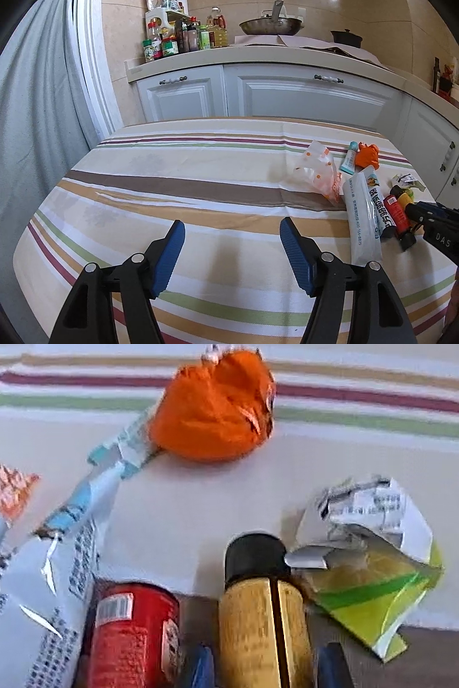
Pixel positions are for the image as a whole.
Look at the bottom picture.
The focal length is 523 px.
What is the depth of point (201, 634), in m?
0.15
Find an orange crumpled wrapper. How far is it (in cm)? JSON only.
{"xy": [217, 408], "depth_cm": 17.8}
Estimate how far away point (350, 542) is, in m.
0.14
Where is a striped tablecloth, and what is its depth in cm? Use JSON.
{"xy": [432, 390], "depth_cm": 23.4}
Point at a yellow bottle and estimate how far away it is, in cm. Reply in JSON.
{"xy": [265, 619], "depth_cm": 12.8}
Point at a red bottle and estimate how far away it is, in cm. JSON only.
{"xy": [128, 652], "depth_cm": 12.3}
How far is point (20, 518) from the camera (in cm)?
18.5
